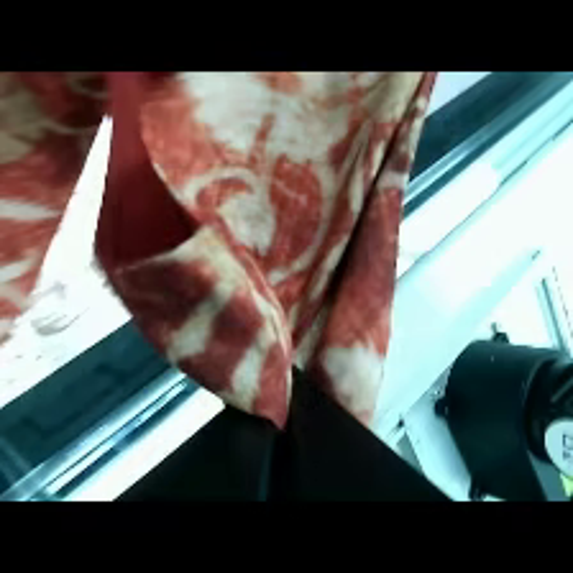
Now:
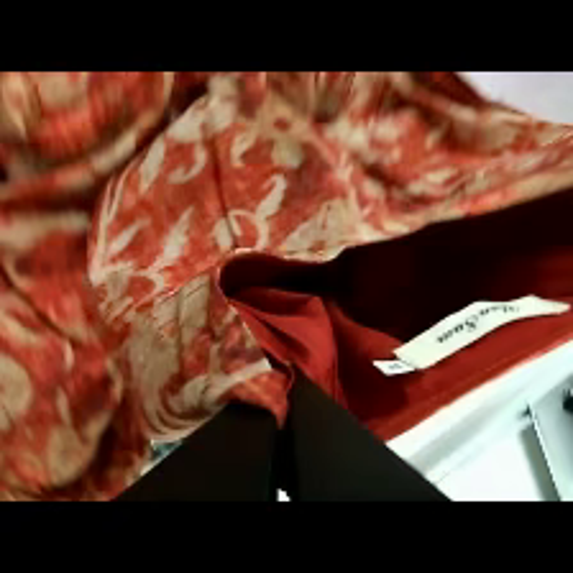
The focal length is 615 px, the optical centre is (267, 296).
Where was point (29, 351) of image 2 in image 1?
out of view
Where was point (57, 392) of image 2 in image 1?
out of view
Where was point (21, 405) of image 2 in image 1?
out of view
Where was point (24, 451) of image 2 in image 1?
out of view
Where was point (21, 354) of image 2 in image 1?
out of view
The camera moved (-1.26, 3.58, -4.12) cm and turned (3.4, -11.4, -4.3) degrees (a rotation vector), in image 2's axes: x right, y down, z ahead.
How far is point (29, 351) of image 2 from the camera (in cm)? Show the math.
In image 1: out of view, so can't triangulate
Depth ≈ 30.0 cm
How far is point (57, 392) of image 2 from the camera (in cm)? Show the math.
In image 1: out of view, so can't triangulate
Depth ≈ 31.6 cm
